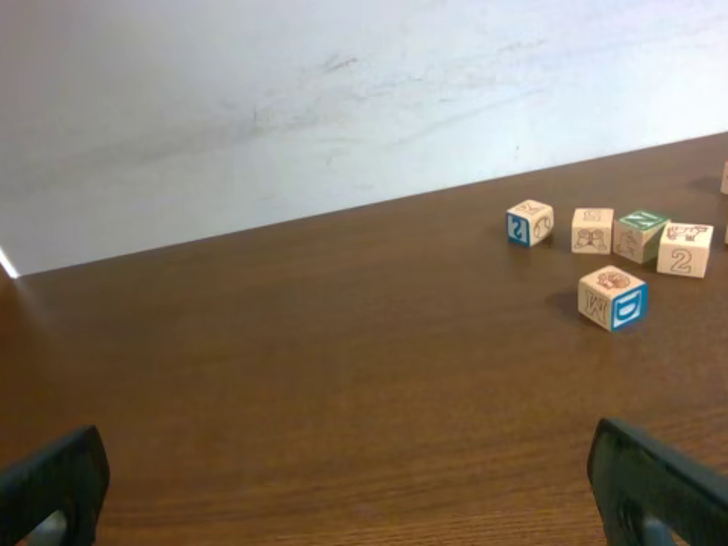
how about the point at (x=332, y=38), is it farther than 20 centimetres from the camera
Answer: Yep.
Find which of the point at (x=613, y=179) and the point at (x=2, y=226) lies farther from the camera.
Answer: The point at (x=2, y=226).
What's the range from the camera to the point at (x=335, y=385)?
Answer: 35.8 centimetres.
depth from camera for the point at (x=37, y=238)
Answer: 65.1 centimetres.
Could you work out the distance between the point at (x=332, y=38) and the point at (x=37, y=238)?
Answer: 47.5 centimetres.
